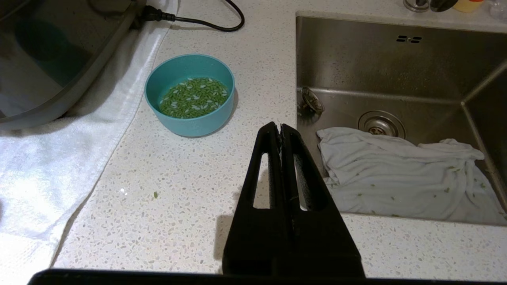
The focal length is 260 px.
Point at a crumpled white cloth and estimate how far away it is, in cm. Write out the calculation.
Pixel: (400, 174)
Endpoints: (324, 168), (489, 182)
Size in pixels = sqrt((489 - 324)**2 + (182 - 168)**2) = 166 px
Actual size ~ 36.6 cm
Depth = focal length * actual size / size in pixels = 260 * 36.6 / 166 = 57.3 cm
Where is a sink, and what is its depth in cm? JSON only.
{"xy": [396, 71], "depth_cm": 59.0}
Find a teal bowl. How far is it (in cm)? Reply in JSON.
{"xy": [190, 95], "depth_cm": 36.1}
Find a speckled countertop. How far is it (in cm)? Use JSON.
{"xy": [178, 205], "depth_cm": 30.3}
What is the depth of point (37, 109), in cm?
27.4
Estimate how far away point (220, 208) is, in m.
0.30
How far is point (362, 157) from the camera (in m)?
0.57
